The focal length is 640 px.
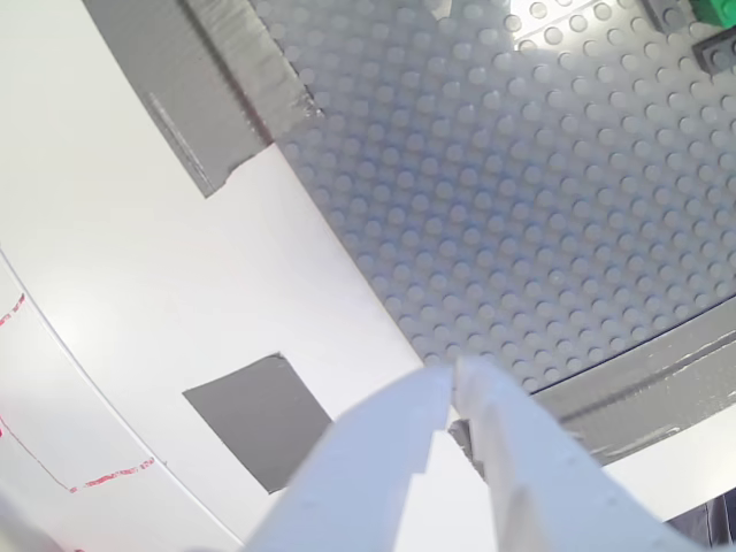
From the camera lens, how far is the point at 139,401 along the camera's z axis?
0.24 metres

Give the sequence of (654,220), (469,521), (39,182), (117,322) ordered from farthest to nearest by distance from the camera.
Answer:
(469,521), (117,322), (39,182), (654,220)

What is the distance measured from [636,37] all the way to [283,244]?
125mm

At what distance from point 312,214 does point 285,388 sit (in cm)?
6.9

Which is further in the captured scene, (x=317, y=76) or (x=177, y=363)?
(x=177, y=363)

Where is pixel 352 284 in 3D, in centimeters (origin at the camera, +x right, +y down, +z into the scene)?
(-1.6, 1.0, 20.0)

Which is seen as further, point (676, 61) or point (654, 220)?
point (654, 220)

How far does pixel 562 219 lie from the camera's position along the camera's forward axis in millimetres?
179

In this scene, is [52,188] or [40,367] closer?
[52,188]

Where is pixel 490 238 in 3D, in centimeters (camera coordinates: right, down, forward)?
(2.6, -0.4, 18.6)

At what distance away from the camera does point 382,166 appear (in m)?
0.18

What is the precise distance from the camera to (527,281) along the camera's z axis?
19.1cm

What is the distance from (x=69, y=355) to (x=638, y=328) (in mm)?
226

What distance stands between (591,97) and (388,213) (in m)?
0.07

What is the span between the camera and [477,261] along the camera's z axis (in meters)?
0.19

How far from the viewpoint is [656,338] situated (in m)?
0.19

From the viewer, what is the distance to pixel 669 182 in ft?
0.56

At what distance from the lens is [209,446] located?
24.0 centimetres

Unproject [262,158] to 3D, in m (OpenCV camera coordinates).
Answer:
(-0.042, -0.028, 0.185)

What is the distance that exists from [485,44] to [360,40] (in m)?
0.03

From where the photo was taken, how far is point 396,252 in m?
0.19

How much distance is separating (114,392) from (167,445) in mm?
33

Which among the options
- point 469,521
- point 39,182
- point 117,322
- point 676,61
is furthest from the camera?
point 469,521
